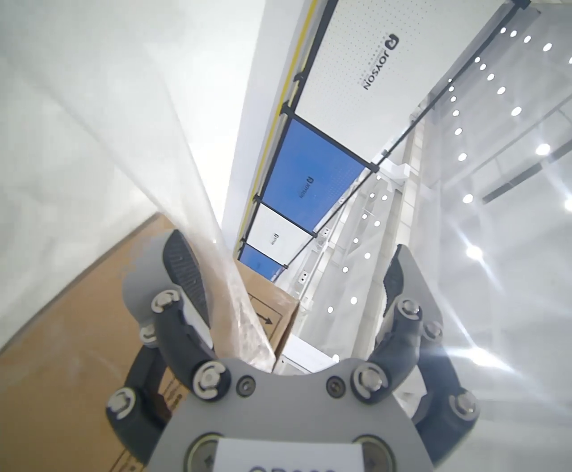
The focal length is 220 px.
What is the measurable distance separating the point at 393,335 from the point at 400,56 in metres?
2.20

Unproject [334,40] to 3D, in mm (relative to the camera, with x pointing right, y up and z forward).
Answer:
(349, 1599, 1666)

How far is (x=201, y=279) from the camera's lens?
0.356 feet

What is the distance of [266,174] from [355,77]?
1630mm

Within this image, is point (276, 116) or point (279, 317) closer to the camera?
point (279, 317)

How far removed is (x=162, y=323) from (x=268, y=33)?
1.73 metres

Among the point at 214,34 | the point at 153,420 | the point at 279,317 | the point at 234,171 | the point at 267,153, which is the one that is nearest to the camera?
the point at 153,420

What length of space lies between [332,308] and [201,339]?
23.119ft

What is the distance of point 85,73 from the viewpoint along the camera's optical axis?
90mm

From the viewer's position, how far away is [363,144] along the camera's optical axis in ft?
7.09

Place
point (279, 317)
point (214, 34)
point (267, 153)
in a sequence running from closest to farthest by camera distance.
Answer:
point (214, 34) → point (279, 317) → point (267, 153)

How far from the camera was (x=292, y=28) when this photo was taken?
56.02 inches

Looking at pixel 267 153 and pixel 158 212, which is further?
pixel 267 153

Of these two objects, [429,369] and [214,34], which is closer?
[429,369]

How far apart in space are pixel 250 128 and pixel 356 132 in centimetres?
104.2

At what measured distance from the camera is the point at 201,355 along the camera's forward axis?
0.217ft

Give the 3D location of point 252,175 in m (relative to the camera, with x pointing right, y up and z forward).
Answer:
(-0.499, 0.785, 2.741)

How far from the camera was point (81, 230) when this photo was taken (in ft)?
0.46

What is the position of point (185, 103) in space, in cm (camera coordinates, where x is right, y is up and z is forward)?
(-8.1, 10.1, 15.8)

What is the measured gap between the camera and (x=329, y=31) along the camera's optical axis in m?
1.64

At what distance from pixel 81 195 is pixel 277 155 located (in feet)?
9.16

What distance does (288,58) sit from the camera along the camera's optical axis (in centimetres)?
167.1

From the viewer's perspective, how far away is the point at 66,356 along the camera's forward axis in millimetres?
137
